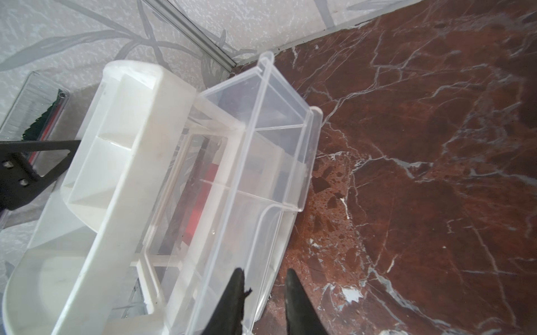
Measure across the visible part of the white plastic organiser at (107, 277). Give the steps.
Actual size ≈ 28.3 cm
Opposite edges: (70, 166), (284, 251)
Size in the image = √((284 − 70)² + (251 − 166)²) = 230 px
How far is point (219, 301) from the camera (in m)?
0.073
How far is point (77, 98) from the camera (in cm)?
47.7
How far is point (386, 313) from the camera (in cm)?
18.7
